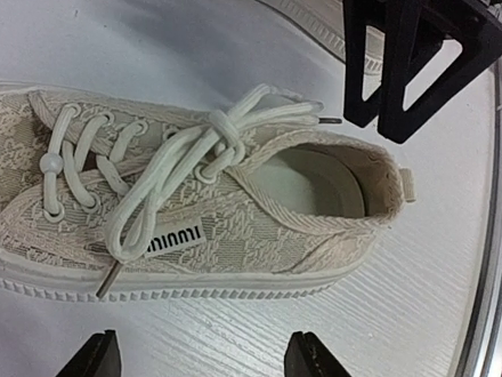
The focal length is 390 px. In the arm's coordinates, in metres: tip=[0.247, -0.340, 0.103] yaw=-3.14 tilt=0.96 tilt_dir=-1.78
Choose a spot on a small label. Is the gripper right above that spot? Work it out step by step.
Small label: at (178, 235)
Where the gripper would land: (152, 343)
Error right in the image ≈ -0.001 m
Error up in the image ≈ 0.042 m
Image right, in the arm's axes = (cos(yaw), sin(yaw)) = (cos(-3.14), sin(-3.14)) = (-1.000, -0.002)
Image up, in the arm's axes = (-sin(yaw), cos(yaw)) = (0.002, -1.000)
Move = error right × image right + error up × image up = -0.001 × (-1.000, -0.002) + 0.042 × (0.002, -1.000) = (0.001, -0.042) m
Goal = tip + move = (0.247, -0.340) + (0.001, -0.042) = (0.248, -0.382) m
Length of the move = √(0.001² + (-0.042)²) = 0.042 m
Lined up (within 0.02 m)? 0.042 ≥ 0.02, so no
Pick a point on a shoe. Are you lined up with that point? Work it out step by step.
Shoe: at (62, 193)
Where the gripper would land: (152, 343)
Error right in the image ≈ -0.048 m
Error up in the image ≈ 0.057 m
Image right, in the arm's axes = (cos(yaw), sin(yaw)) = (cos(-3.14), sin(-3.14)) = (-1.000, -0.002)
Image up, in the arm's axes = (-sin(yaw), cos(yaw)) = (0.002, -1.000)
Move = error right × image right + error up × image up = -0.048 × (-1.000, -0.002) + 0.057 × (0.002, -1.000) = (0.048, -0.057) m
Goal = tip + move = (0.247, -0.340) + (0.048, -0.057) = (0.295, -0.397) m
Length of the move = √(0.048² + (-0.057)²) = 0.075 m
Lined up (within 0.02 m)? 0.075 ≥ 0.02, so no
